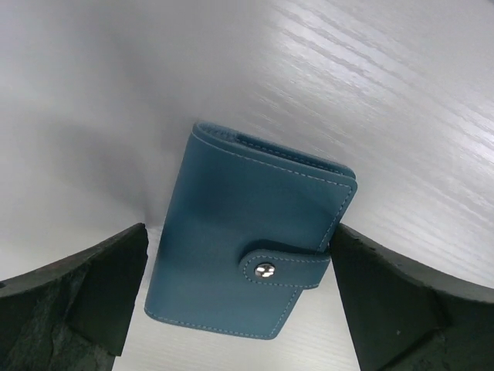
Where along the depth axis is the card holder seen at 231,232, counting from the camera? Tell me briefly.
From the lens, the card holder seen at 231,232 is about 127 millimetres away.
